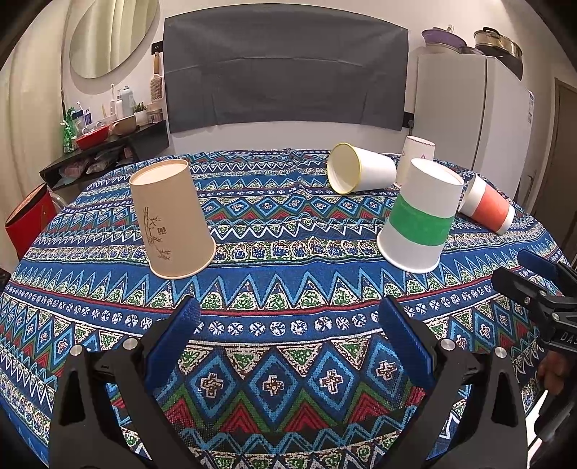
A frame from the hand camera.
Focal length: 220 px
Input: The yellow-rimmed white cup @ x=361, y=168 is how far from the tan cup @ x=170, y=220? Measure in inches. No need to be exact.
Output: approx. 9 in
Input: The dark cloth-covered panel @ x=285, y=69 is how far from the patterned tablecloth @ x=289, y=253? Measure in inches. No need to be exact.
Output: approx. 36 in
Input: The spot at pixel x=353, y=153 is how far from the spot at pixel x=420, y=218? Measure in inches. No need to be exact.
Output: approx. 6 in
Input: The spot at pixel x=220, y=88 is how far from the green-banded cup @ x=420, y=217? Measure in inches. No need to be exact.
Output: approx. 38 in
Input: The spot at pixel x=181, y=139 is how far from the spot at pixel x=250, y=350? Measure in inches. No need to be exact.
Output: approx. 41 in
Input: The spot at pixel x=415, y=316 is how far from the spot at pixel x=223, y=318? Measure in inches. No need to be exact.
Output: approx. 6 in
